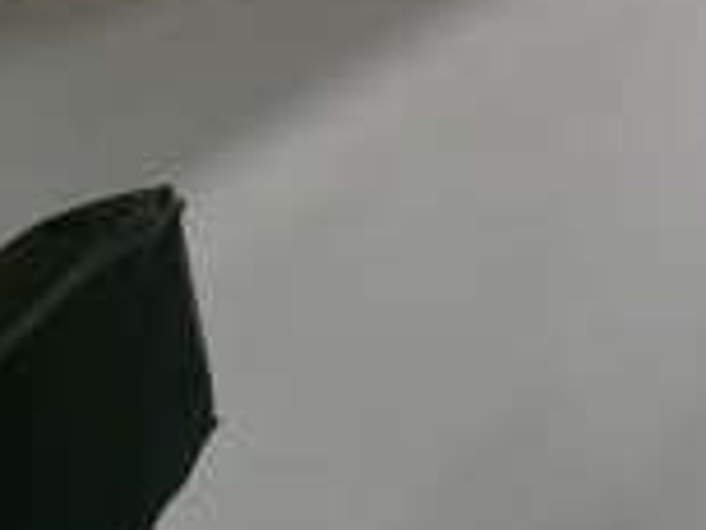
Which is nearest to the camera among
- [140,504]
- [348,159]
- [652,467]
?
[140,504]

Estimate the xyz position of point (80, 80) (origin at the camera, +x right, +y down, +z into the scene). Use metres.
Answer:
(-0.055, -0.038, 0.231)

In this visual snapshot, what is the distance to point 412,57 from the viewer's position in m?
0.208

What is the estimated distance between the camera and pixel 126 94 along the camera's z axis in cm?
22.5

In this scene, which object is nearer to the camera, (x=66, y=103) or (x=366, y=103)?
(x=366, y=103)

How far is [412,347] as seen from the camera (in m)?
0.179

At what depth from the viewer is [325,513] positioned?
17.0 cm

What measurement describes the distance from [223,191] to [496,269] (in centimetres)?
5.8

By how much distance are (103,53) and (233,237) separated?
58 millimetres

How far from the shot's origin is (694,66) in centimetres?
18.8

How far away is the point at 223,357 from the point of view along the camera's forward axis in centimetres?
19.0

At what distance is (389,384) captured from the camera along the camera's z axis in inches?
6.97

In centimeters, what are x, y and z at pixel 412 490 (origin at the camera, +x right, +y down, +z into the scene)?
(1.0, 3.8, 16.7)

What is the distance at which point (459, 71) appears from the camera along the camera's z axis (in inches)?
8.00

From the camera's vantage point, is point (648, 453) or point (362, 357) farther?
point (362, 357)

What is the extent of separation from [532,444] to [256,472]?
0.048m

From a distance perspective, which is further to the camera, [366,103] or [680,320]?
[366,103]

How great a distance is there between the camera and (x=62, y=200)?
217 mm

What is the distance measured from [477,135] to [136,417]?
12.0 centimetres

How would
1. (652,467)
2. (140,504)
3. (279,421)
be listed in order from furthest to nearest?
1. (279,421)
2. (652,467)
3. (140,504)

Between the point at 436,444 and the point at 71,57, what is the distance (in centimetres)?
12.2

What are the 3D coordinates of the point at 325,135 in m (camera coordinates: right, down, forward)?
(-0.004, -0.025, 0.206)
